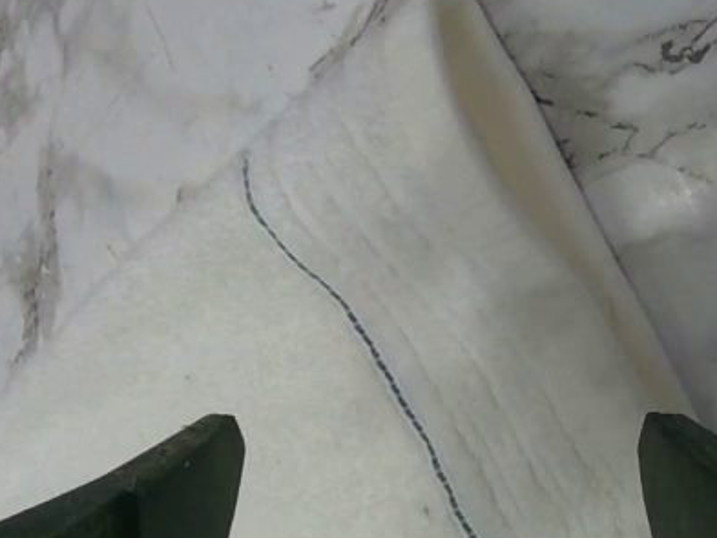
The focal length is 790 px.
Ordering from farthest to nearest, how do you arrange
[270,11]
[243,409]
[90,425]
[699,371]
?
[90,425] > [243,409] > [270,11] > [699,371]

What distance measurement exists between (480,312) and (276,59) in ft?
0.301

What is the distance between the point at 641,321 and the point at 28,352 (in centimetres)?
27.8

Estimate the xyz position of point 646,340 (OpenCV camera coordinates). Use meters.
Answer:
(0.061, 0.015, 0.161)

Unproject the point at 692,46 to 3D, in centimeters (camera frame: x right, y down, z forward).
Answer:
(6.3, -4.2, 14.6)

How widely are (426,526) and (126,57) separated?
0.169 meters

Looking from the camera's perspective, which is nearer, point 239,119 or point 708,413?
point 708,413

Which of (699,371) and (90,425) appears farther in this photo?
(90,425)

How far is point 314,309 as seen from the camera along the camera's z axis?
21.7 cm

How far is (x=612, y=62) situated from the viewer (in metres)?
0.157

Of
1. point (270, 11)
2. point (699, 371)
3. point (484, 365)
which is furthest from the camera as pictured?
point (270, 11)

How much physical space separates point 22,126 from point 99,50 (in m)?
0.061

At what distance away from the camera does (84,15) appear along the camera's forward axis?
272 millimetres

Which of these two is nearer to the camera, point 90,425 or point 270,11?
point 270,11

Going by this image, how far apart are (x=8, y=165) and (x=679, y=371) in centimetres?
26.7

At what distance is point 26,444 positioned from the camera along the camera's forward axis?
0.349 m

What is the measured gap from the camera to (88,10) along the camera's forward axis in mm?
269

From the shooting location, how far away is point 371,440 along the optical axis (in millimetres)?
220

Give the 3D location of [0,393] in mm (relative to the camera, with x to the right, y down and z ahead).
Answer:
(-153, 55, 364)

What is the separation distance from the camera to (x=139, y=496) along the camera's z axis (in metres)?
0.105

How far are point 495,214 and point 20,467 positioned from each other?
10.90 inches

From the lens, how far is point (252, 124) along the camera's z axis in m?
0.231

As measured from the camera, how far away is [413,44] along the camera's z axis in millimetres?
166
